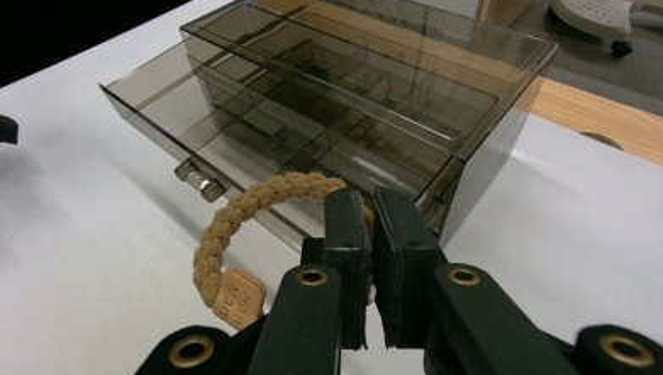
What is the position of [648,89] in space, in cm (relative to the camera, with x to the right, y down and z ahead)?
(118.6, -36.8, 137.3)

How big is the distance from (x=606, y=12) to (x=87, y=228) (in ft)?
6.44

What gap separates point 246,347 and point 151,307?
0.724 feet

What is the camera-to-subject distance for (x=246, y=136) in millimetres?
329

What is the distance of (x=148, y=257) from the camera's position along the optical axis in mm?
274

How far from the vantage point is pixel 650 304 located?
0.23 m

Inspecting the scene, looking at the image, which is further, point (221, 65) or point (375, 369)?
point (221, 65)

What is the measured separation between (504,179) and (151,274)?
0.28 metres

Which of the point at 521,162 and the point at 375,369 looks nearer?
the point at 375,369

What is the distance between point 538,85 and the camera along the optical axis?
0.24m

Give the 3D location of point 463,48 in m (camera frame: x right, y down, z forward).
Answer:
(0.097, -0.102, 0.272)

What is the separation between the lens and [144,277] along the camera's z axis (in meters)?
0.26

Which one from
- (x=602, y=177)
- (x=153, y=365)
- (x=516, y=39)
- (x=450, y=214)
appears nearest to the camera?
(x=153, y=365)

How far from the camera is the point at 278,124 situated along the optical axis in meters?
0.26

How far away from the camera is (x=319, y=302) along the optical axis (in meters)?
0.06

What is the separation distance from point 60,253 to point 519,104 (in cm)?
34.0

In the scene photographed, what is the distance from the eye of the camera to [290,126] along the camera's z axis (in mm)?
252
